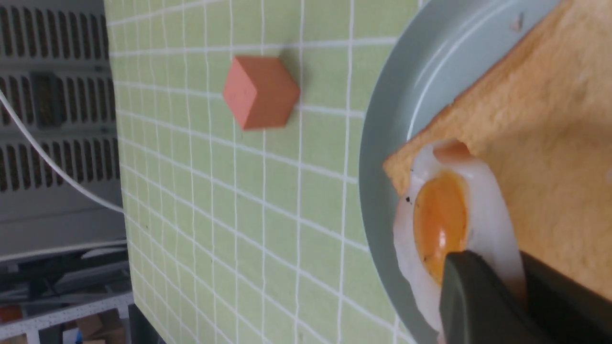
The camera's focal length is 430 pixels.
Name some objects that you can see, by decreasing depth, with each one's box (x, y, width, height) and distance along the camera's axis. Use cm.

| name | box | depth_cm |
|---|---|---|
| orange cube | [223, 55, 77, 75] | 28.3 |
| light blue plate | [359, 0, 201, 344] | 20.2 |
| bread slice | [383, 0, 229, 300] | 15.7 |

